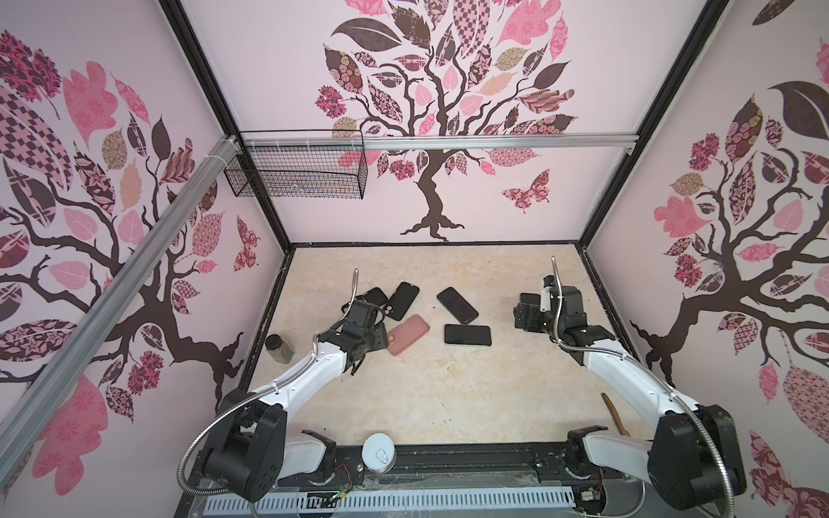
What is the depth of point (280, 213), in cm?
115.1
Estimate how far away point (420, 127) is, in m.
0.935
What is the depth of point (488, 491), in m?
0.721
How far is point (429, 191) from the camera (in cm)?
111.6
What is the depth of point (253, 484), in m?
0.415
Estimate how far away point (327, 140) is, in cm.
92.3
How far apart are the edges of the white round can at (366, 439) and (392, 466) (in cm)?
8.1
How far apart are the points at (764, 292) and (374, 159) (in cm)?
101.1
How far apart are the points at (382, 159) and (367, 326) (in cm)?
58.3
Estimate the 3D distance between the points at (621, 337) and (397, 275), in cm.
78.4
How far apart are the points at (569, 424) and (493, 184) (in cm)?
77.0
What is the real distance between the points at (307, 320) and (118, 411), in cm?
49.1
